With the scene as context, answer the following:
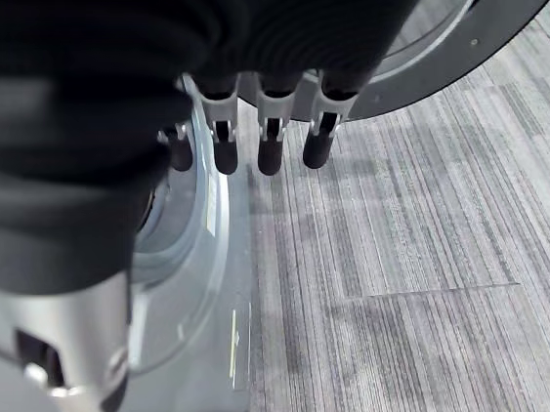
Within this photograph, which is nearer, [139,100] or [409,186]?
[139,100]

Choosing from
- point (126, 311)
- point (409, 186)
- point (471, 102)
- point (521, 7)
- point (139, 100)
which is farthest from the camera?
point (471, 102)

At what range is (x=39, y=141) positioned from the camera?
52mm

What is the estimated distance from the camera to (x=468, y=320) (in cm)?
48.2

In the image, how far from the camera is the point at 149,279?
0.871 ft

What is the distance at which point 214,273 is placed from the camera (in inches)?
13.65

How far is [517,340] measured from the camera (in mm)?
460

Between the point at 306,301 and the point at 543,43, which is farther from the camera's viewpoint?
the point at 543,43

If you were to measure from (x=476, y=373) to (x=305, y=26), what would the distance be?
0.556m

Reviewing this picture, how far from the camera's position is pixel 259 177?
69.9cm

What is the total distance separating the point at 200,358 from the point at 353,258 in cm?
33.8

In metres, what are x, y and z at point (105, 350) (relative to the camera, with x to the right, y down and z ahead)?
(-0.047, 0.040, 0.080)

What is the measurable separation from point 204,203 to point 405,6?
0.985ft

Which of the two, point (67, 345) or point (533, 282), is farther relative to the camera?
point (533, 282)

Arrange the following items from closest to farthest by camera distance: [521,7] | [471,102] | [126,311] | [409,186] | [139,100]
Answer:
1. [139,100]
2. [126,311]
3. [521,7]
4. [409,186]
5. [471,102]

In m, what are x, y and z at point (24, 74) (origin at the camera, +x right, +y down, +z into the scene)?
(-0.039, -0.021, 0.049)

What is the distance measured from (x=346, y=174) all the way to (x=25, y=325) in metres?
0.639

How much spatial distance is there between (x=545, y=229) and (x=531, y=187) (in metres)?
0.089

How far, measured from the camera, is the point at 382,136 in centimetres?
70.5

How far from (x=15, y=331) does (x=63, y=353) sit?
0.042 ft

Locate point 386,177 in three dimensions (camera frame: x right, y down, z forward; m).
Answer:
(0.229, -0.058, 0.645)

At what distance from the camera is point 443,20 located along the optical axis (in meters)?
0.325

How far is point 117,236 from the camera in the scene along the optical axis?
6.9 cm
